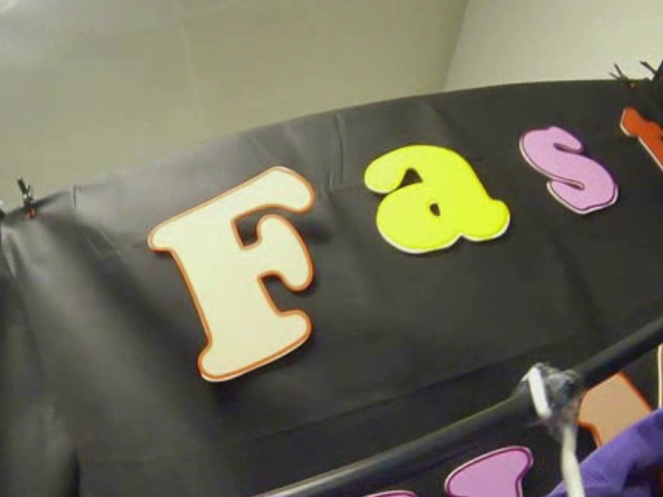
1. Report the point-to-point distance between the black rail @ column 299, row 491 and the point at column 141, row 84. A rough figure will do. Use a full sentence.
The actual distance between the black rail @ column 299, row 491 and the point at column 141, row 84 is close to 181 centimetres.
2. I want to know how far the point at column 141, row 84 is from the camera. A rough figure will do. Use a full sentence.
From the viewpoint of this photo, the point at column 141, row 84 is 165 centimetres away.
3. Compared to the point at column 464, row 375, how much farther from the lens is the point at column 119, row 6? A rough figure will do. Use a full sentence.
Subtracting the depth of the point at column 464, row 375 from that of the point at column 119, row 6 gives 75 centimetres.
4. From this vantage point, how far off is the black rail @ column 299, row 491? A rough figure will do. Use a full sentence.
As far as I can tell, the black rail @ column 299, row 491 is 17 centimetres from the camera.
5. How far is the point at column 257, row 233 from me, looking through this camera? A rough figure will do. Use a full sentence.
The image puts the point at column 257, row 233 at a depth of 75 centimetres.
